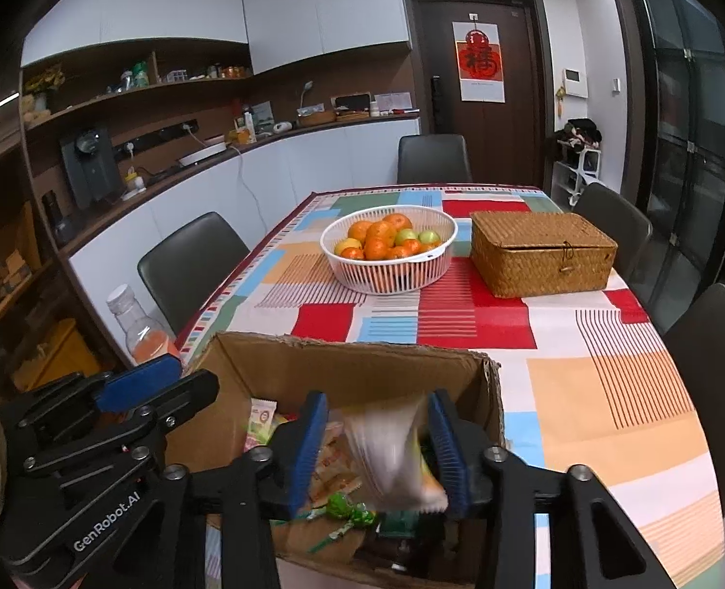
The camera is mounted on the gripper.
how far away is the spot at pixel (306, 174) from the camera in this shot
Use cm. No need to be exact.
192
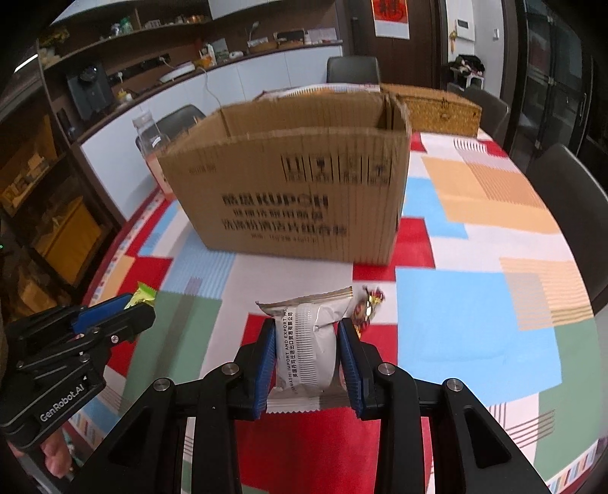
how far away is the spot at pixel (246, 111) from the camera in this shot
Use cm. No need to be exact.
26
